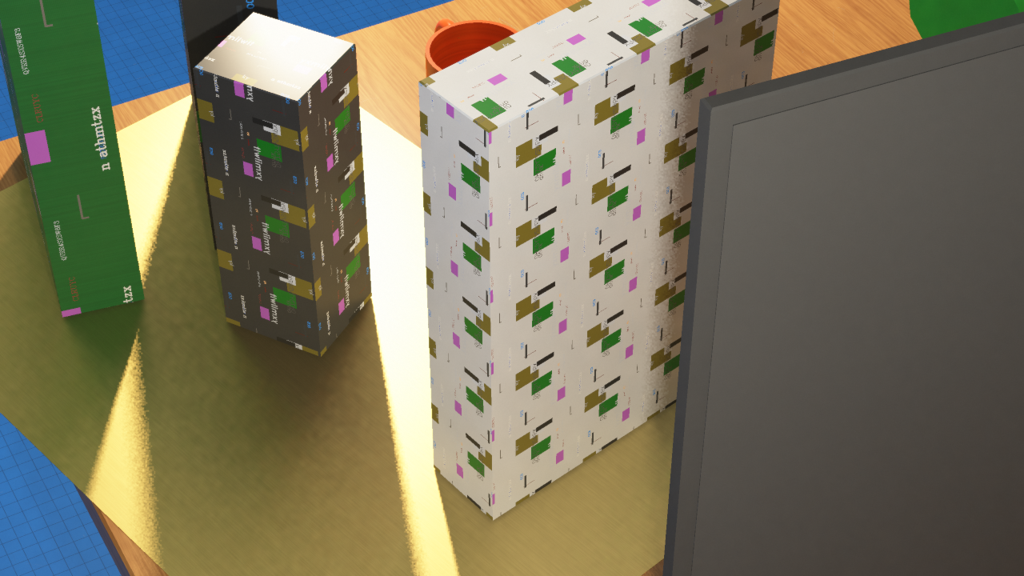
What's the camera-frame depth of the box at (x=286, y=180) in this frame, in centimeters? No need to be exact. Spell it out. One hundred nineteen centimetres.
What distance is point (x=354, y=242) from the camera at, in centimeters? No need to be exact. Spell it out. One hundred twenty-eight centimetres.
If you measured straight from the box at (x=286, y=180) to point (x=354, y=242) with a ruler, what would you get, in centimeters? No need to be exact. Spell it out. Ten centimetres.
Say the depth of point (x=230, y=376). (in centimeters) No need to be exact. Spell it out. One hundred twenty-seven centimetres.
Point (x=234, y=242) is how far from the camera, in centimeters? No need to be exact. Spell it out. One hundred twenty-five centimetres.
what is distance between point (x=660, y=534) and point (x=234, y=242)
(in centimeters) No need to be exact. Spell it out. Thirty-two centimetres.
